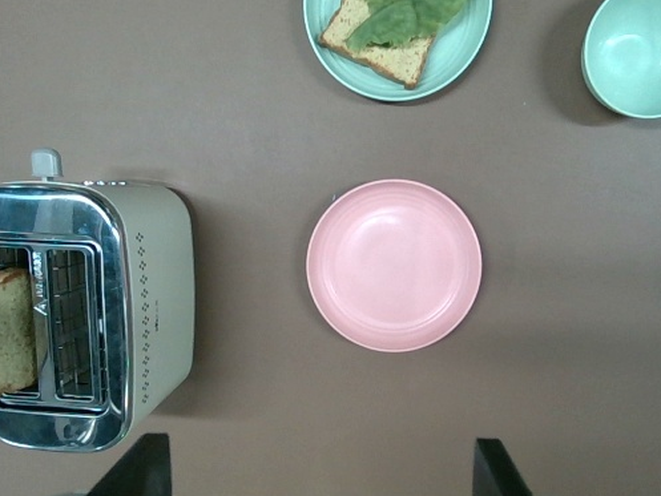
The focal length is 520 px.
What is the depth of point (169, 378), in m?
0.559
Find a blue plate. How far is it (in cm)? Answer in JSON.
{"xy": [455, 47], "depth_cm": 55.5}
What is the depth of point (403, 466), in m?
0.649
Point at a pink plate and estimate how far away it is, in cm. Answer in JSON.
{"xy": [394, 255], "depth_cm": 60.6}
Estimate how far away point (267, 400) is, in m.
0.647
